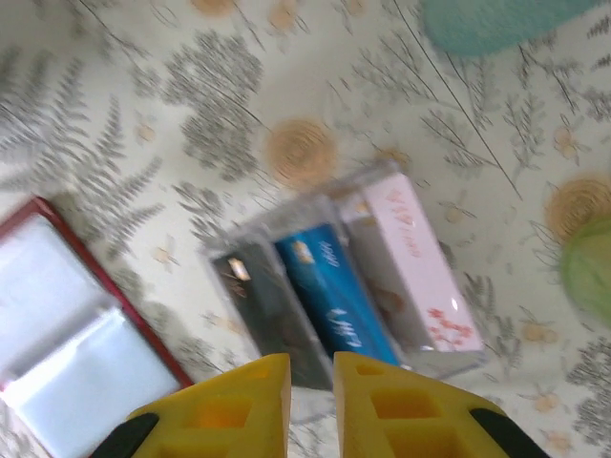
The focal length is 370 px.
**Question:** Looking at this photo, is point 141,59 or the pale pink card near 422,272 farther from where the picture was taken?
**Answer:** Point 141,59.

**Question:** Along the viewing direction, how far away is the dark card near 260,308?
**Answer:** Roughly 20.1 centimetres.

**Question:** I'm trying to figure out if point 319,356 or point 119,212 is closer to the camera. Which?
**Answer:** Point 319,356.

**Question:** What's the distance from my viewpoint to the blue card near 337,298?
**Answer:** Roughly 18.2 centimetres.

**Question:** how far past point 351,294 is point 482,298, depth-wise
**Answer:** Roughly 5.2 centimetres.

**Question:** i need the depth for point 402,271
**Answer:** Roughly 17.3 centimetres.

